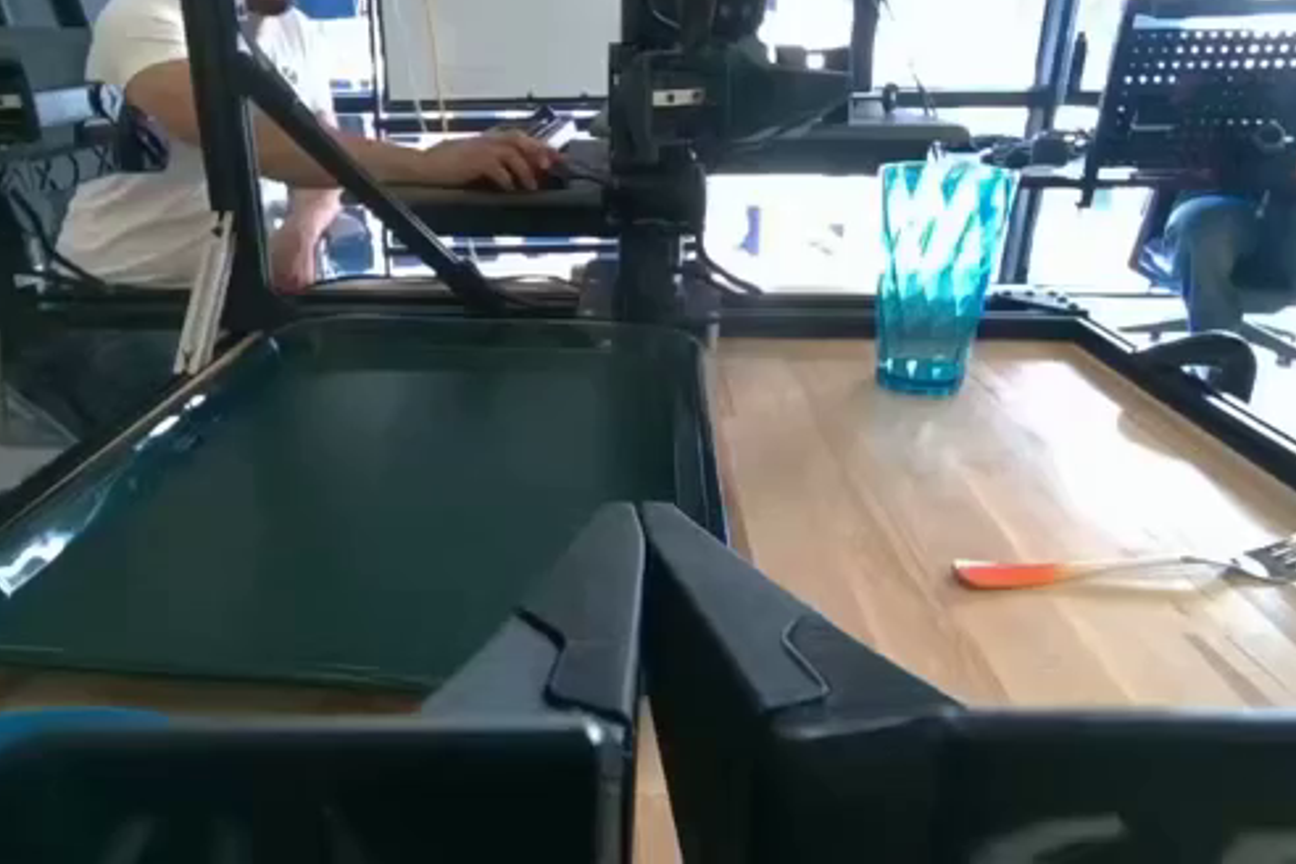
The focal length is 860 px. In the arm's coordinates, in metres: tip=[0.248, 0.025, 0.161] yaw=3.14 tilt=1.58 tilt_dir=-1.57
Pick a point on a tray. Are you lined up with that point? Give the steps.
Tray: at (304, 536)
Spot straight below the gripper: below the picture
Offset right in the picture ≈ -0.147 m
Offset up in the picture ≈ 0.297 m
Picture right, in the arm's axes = (cos(yaw), sin(yaw)) = (cos(3.14), sin(3.14)) = (-1.000, 0.002)
Picture up, in the arm's axes = (-sin(yaw), cos(yaw)) = (-0.002, -1.000)
Move = offset right × picture right + offset up × picture up = -0.147 × (-1.000, 0.002) + 0.297 × (-0.002, -1.000) = (0.146, -0.297) m
Target = tip + move = (0.248, 0.025) + (0.146, -0.297) = (0.394, -0.272) m
Distance to move = √(0.146² + (-0.297)²) = 0.331 m
Lined up (within 0.02 m)? 0.331 ≥ 0.02, so no
